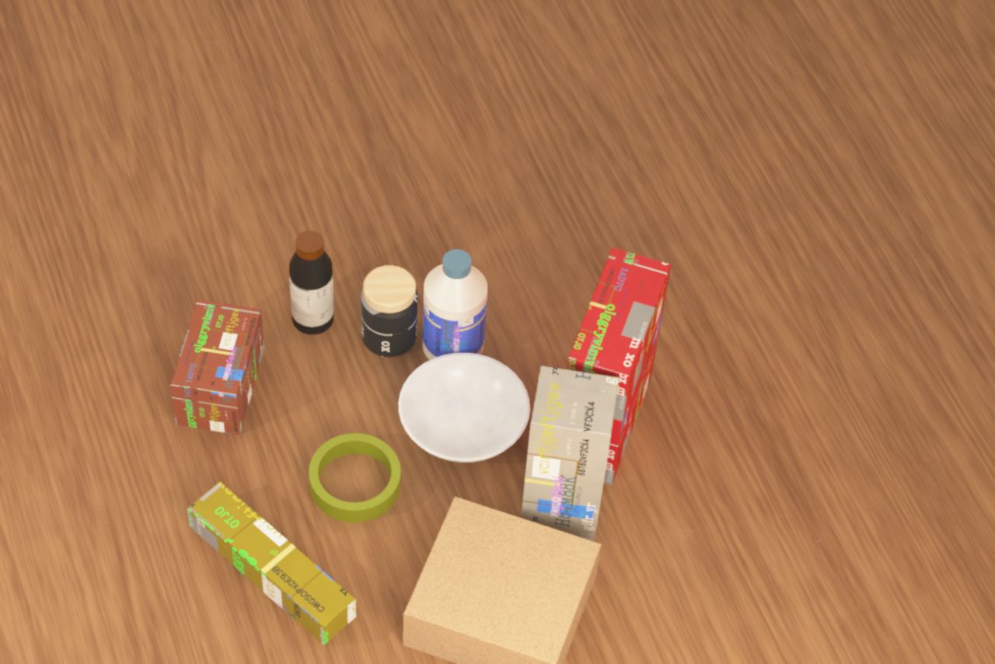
[request] At what distance from the camera does the bottle at [454, 307] appear? Round it. Answer in a sentence.
[reply] Its depth is about 2.2 m.
[request] How far from the camera would you say the point at [518, 411] is? Round it. Tell me briefly.
[reply] Roughly 2.2 m.
[request] Please tell me the depth of the box at [623, 338] as seen from the camera. Round it. Answer in a sentence.
[reply] The camera is 2.1 m from the box at [623, 338].
[request] How far back is the point at [734, 27] relative to the point at [438, 368], as seen by the camera? Round it. Tell me briefly.
[reply] Approximately 0.4 m.
